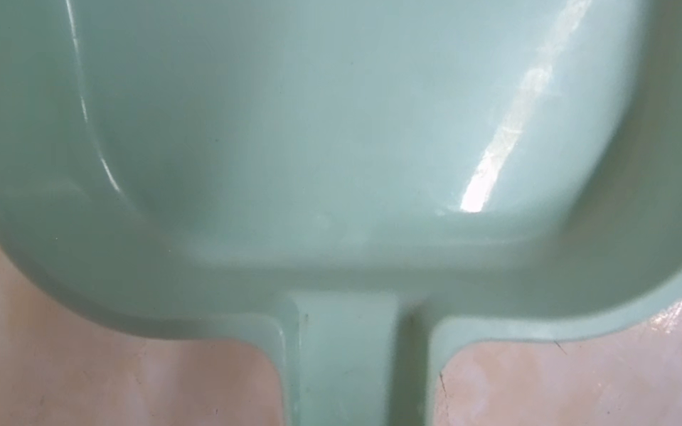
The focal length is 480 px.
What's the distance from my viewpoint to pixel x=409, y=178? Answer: approximately 102mm
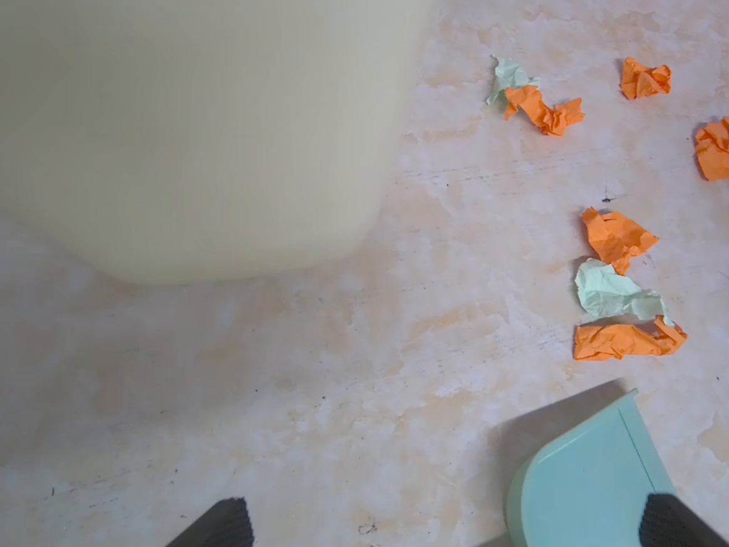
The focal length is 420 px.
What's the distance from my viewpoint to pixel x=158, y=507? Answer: approximately 245mm
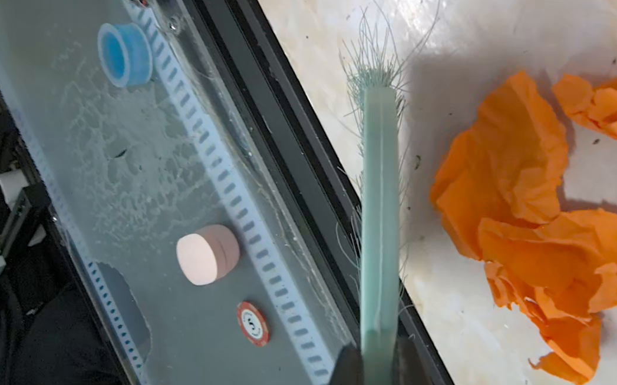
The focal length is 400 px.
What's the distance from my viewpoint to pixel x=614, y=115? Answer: approximately 131mm
